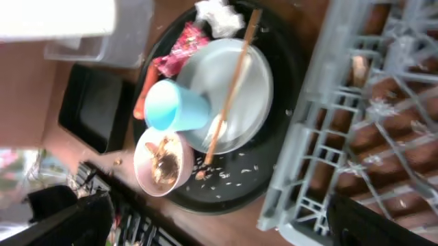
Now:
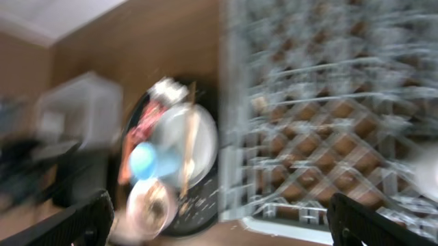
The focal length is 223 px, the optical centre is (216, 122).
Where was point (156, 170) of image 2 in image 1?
[176, 121]
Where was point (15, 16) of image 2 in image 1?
out of view
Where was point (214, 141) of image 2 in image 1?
[266, 103]
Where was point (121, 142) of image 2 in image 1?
[140, 73]
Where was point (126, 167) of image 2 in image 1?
[140, 104]
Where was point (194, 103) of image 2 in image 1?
[248, 43]
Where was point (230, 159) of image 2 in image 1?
[296, 145]
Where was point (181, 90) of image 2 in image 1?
[234, 20]
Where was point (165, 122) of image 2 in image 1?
[201, 61]
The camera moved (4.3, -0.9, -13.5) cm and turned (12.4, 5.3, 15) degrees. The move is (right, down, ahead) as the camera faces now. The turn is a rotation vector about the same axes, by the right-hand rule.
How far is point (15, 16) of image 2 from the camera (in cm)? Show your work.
In image 1: out of view, so can't triangulate
Estimated depth ≈ 81.8 cm
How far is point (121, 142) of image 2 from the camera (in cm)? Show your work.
In image 1: (140, 73)
Lens distortion: small
Without the rotation = (140, 73) rotated by (-12.4, -5.3, -15) degrees = (113, 145)
Parallax in x = 113 − 121 = -8 px, too small to triangulate
Estimated depth ≈ 61.2 cm
